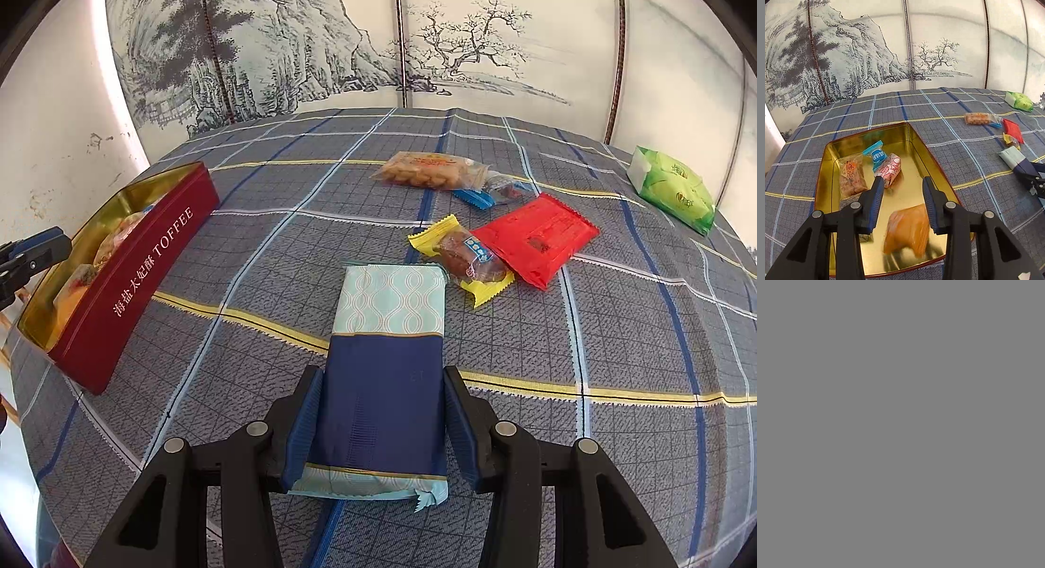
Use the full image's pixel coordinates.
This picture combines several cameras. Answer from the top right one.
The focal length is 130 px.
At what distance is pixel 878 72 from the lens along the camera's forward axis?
62.7cm

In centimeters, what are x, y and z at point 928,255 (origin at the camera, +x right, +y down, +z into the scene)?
(3.1, 14.4, 11.7)

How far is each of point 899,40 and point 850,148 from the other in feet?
1.980

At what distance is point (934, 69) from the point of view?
0.656 meters

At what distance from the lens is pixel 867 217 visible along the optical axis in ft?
0.217

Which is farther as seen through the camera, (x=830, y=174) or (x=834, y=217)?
(x=830, y=174)

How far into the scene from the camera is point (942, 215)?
69 mm

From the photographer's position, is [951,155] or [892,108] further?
[892,108]

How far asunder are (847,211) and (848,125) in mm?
355

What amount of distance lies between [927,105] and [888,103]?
0.456 feet

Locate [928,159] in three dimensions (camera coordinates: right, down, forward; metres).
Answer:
(0.036, 0.031, 0.205)

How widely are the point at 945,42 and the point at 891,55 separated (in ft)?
1.005

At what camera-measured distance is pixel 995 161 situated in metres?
0.224

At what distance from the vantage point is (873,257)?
4.64 inches

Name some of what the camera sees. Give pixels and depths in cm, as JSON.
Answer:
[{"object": "blue candy", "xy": [876, 154], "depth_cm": 23.2}, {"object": "gold-lined red toffee tin", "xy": [919, 142], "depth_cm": 22.6}, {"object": "brown packet", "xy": [851, 177], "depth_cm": 20.0}, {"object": "pink packet", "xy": [890, 170], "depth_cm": 19.6}, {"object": "painted folding screen", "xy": [883, 53], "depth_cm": 56.8}, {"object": "orange snack packet", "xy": [908, 230], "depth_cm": 13.0}]

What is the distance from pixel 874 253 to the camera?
12.3 cm

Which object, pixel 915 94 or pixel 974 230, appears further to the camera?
pixel 915 94

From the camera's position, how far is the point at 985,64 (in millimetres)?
622
